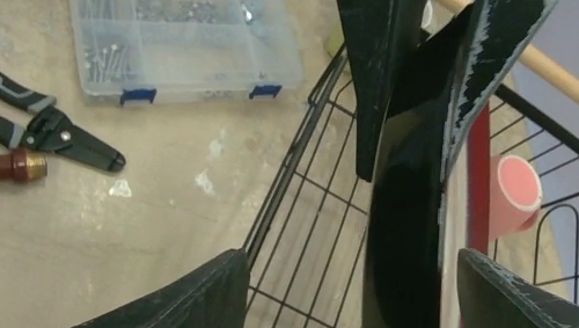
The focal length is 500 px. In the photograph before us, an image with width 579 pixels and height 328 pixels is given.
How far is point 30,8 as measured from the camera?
473 mm

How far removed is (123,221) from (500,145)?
1.564 feet

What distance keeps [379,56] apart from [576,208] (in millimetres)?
575

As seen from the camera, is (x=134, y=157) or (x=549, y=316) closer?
(x=549, y=316)

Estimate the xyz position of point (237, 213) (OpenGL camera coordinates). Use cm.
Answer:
(-4.5, -4.5, -47.4)

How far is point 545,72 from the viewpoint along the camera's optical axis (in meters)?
0.424

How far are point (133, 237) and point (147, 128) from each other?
100mm

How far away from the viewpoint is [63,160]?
434 millimetres

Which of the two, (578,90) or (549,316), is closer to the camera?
(549,316)

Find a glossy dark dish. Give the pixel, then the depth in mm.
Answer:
(403, 230), 148 mm

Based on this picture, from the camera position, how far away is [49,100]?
0.439m

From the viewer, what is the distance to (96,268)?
1.359ft

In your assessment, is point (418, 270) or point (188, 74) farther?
point (188, 74)

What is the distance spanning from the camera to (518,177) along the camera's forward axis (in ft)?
1.478

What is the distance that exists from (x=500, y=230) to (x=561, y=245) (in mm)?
217

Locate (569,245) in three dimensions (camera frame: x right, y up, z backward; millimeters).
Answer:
(362, -106, -615)

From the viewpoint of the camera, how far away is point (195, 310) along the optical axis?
3.95 inches

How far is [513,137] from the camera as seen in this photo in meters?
0.670
